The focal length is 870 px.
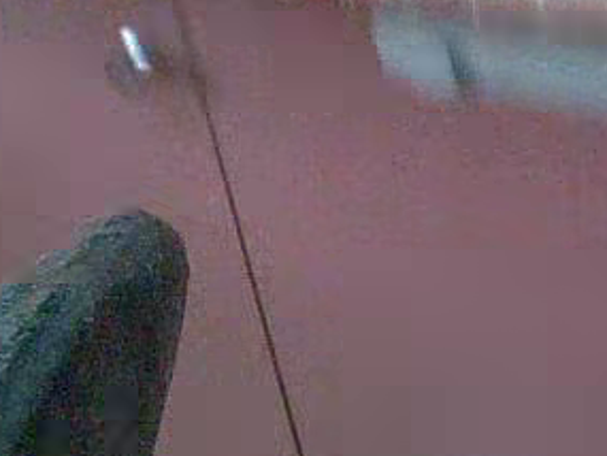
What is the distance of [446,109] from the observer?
339mm

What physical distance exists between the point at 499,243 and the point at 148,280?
1.014ft

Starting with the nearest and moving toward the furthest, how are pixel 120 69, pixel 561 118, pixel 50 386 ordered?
pixel 50 386 < pixel 561 118 < pixel 120 69

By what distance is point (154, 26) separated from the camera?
15.09 inches

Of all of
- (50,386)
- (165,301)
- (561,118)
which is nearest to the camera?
(50,386)

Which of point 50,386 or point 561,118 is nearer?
point 50,386

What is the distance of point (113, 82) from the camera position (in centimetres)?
42.3

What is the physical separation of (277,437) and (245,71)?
355 mm

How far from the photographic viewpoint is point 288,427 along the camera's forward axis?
2.068 ft

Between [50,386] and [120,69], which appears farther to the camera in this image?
[120,69]

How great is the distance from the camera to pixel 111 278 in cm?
8.5

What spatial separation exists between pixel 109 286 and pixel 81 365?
0.033 ft

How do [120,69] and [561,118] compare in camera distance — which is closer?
[561,118]

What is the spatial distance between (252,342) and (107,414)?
18.86 inches

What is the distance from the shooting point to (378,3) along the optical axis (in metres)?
0.313

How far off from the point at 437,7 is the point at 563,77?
5.1 centimetres

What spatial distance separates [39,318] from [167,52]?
1.086 ft

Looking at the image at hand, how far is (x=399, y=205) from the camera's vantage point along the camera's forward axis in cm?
39.5

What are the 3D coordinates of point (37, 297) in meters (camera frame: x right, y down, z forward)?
(-0.023, 0.006, 0.079)

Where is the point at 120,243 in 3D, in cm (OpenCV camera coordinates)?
(-1.9, 0.2, 9.3)

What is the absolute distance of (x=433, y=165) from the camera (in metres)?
0.365

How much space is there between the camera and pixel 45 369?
0.233 feet

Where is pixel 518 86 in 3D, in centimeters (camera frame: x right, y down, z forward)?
(8.0, -5.3, 30.9)
